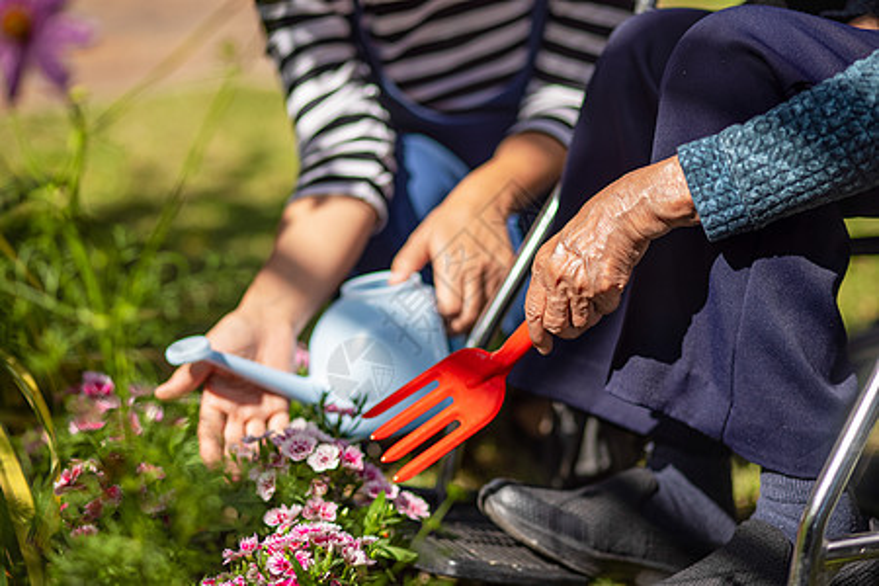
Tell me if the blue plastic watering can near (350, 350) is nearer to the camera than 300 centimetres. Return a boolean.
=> True
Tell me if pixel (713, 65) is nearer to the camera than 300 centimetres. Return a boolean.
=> True
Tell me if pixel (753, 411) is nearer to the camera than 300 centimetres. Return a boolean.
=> True
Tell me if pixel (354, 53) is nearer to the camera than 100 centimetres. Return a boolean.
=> False
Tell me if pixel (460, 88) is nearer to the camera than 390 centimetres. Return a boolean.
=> True
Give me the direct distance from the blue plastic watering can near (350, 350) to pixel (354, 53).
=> Close to 468 millimetres.
